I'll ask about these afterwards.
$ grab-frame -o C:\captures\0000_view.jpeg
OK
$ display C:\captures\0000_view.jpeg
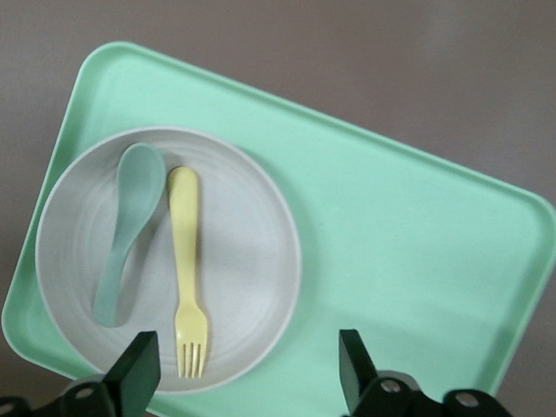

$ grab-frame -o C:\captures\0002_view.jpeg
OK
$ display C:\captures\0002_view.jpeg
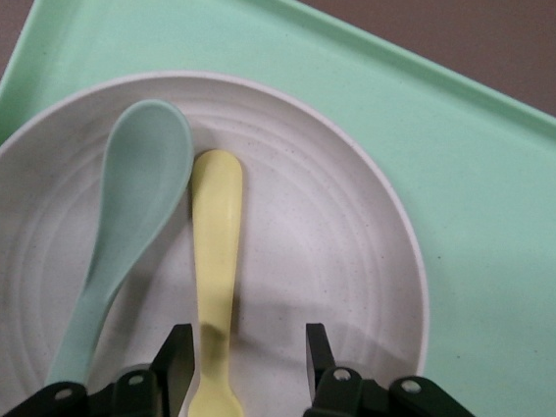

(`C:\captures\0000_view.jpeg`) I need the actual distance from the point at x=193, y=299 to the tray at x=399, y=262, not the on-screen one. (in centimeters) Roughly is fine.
It comes to 16 cm.

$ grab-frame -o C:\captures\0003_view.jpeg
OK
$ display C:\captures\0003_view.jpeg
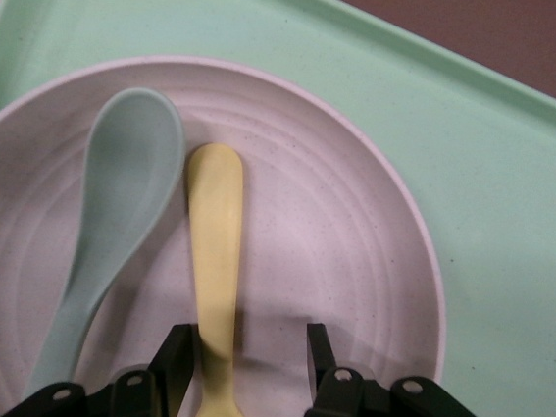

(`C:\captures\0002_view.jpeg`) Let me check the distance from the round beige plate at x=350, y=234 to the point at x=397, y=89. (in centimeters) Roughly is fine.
7 cm

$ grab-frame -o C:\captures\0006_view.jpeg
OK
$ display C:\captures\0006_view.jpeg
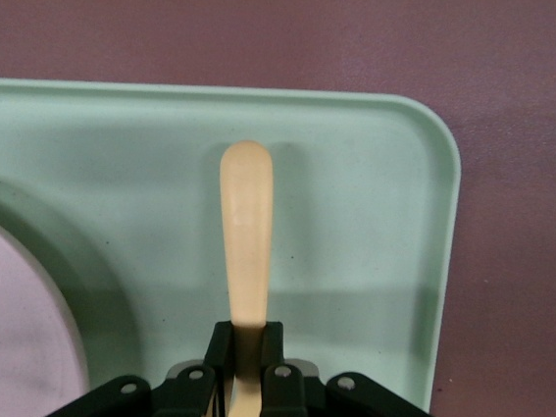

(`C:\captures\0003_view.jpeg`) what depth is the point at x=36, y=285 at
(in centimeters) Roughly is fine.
Roughly 15 cm from the viewpoint.

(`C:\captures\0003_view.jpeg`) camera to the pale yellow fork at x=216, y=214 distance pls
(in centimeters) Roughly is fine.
15 cm, roughly.

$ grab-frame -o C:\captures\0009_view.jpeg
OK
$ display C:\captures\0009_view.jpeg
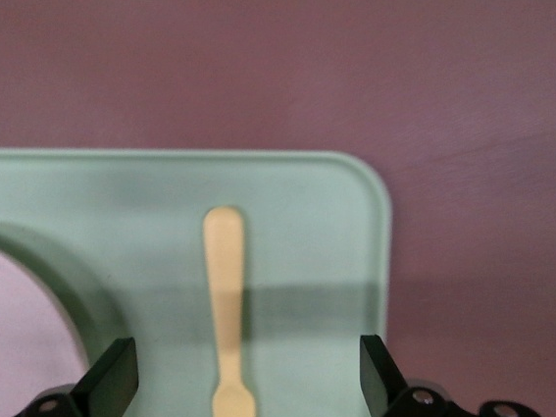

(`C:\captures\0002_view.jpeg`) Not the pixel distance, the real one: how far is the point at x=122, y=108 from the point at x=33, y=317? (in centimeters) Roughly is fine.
I get 10 cm.

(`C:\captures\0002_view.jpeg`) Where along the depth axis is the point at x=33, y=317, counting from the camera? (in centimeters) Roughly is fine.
Roughly 17 cm.

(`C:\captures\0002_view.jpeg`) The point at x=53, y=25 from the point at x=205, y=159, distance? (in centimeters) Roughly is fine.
Looks like 9 cm.

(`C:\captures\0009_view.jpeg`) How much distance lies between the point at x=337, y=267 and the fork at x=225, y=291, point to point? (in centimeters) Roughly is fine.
About 7 cm.

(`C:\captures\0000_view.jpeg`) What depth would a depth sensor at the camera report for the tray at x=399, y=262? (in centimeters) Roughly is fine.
I'd estimate 29 cm.

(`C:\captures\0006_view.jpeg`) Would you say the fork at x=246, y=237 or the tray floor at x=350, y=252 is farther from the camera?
The tray floor is the farther one.

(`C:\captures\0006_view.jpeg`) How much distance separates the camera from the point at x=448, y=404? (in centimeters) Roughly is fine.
Maybe 20 cm.

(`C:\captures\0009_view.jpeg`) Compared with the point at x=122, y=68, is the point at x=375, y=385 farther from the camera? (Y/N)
N

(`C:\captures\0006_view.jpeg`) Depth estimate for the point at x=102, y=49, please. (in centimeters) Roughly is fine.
Depth: 17 cm.

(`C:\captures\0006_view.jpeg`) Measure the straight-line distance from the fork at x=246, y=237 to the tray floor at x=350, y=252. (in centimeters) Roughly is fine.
Roughly 6 cm in a straight line.

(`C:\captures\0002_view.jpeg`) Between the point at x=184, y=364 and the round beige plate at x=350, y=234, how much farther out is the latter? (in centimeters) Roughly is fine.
By about 3 cm.

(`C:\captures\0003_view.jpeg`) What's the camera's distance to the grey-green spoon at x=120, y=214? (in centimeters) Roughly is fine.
About 14 cm from the camera.

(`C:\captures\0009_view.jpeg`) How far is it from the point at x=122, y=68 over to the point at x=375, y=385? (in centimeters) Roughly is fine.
About 20 cm apart.

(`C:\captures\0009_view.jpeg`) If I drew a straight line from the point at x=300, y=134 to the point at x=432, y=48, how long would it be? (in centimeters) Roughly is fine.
About 8 cm, straight-line.

